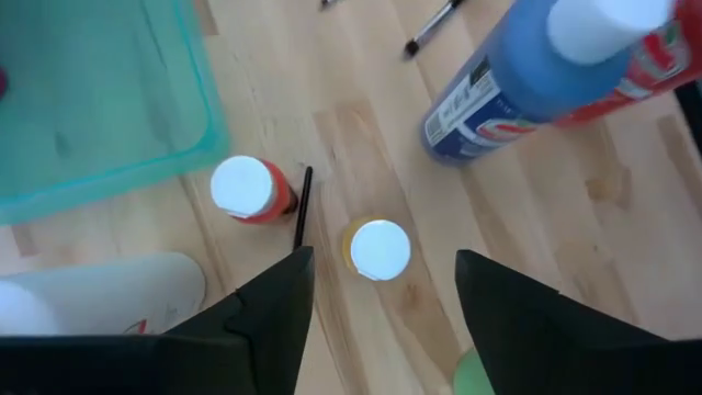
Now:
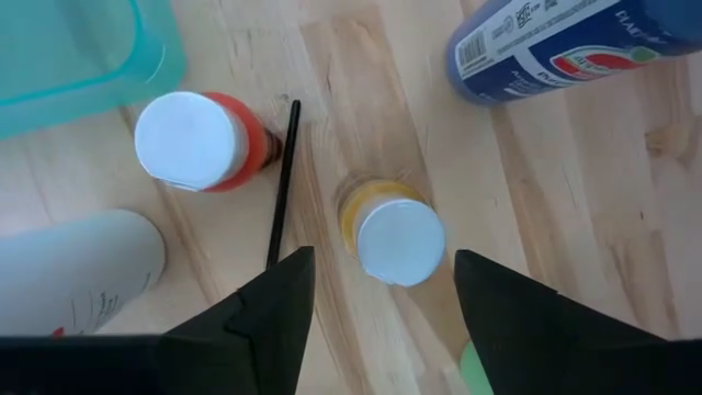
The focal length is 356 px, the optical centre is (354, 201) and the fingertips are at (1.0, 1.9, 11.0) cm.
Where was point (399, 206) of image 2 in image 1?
[380, 224]
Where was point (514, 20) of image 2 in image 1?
[453, 104]
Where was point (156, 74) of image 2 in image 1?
[213, 150]
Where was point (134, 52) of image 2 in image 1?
[205, 134]
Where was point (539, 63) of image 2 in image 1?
[472, 131]
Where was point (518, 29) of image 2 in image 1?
[455, 110]
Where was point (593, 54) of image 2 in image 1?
[498, 124]
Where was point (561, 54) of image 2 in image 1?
[481, 125]
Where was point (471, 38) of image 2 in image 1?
[432, 117]
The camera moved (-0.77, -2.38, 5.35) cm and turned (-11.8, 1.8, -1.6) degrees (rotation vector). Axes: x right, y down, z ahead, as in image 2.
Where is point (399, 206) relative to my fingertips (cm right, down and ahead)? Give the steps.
Same point in image 1: (380, 224)
Lens distortion: small
With the camera's turn undone = (380, 224) rotated by (11.8, -1.8, 1.6) degrees = (369, 151)
Disparity in y = 151 - 206 = -55 px
Pixels from centre = 151 - 201 = -50 px
Depth = (focal length · move down - pixels from centre · move ahead) / disparity = (356 · (-2.38) - (-50) · 5.35) / (-55) = (-847.28 - (-267.5)) / (-55) = -579.78 / (-55) = 10.5 cm
Right of the camera = (x - centre x) · depth / focal length = (399 - 354) · 10.5 / 356 = 1.3 cm
Down from the camera = (y - centre y) · depth / focal length = (206 - 201) · 10.5 / 356 = 0.1 cm
Offset = (right, down, depth) - fingertips = (1.3, 0.1, 10.5) - (1.0, 1.9, 11.0) = (0.3, -1.8, -0.5) cm
If I closed now, would that point be between the fingertips? no
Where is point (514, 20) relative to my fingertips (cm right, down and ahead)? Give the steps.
Same point in image 1: (453, 104)
Lens distortion: small
With the camera's turn undone = (453, 104) rotated by (11.8, -1.8, 1.6) degrees = (453, 24)
Disparity in x = 453 - 514 = -61 px
Pixels from centre = 453 - 354 = 99 px
Depth = (focal length · move right - pixels from centre · move ahead) / disparity = (356 · (-0.77) - 99 · 5.35) / (-61) = (-274.12 - 529.65) / (-61) = -803.77 / (-61) = 13.2 cm
Right of the camera = (x - centre x) · depth / focal length = (514 - 354) · 13.2 / 356 = 5.9 cm
Down from the camera = (y - centre y) · depth / focal length = (20 - 201) · 13.2 / 356 = -6.7 cm
Offset = (right, down, depth) - fingertips = (5.9, -6.7, 13.2) - (1.0, 1.9, 11.0) = (4.9, -8.6, 2.2) cm
If I closed now, would that point be between the fingertips? no
